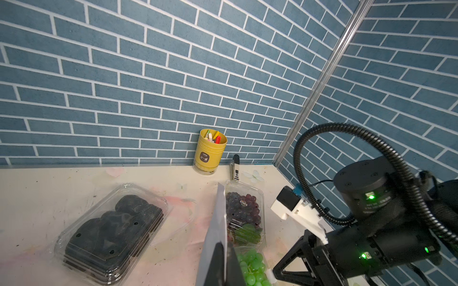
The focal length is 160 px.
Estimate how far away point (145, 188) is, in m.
0.528
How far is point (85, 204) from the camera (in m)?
0.432
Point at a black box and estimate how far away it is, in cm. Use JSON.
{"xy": [111, 230], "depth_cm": 33.4}
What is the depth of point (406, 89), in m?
0.563
